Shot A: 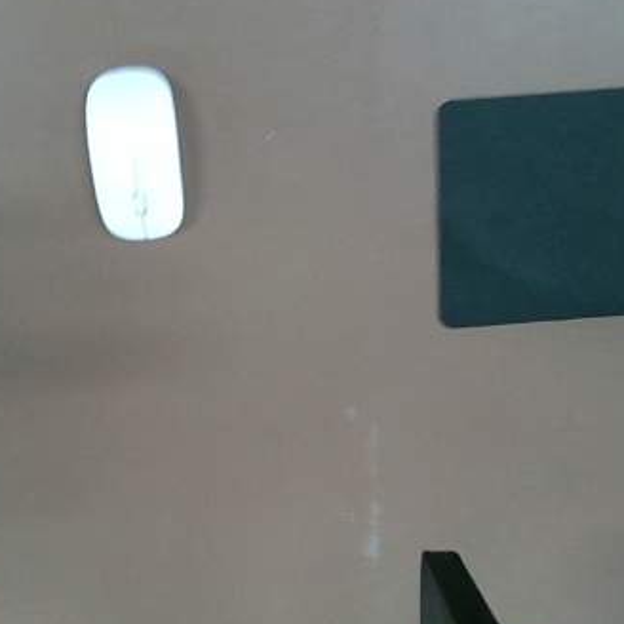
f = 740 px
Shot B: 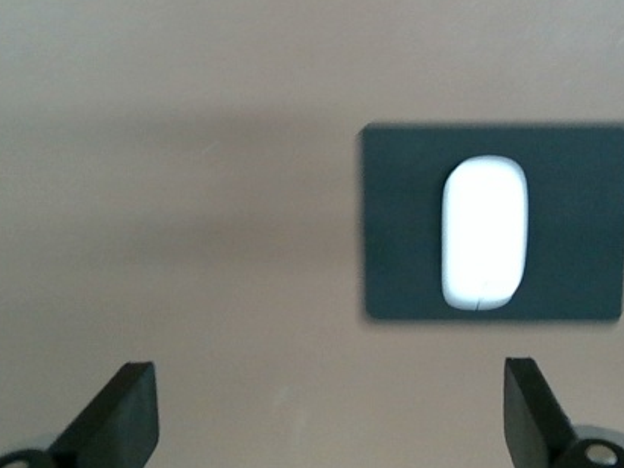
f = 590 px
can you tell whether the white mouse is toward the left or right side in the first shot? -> left
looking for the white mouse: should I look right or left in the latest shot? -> right
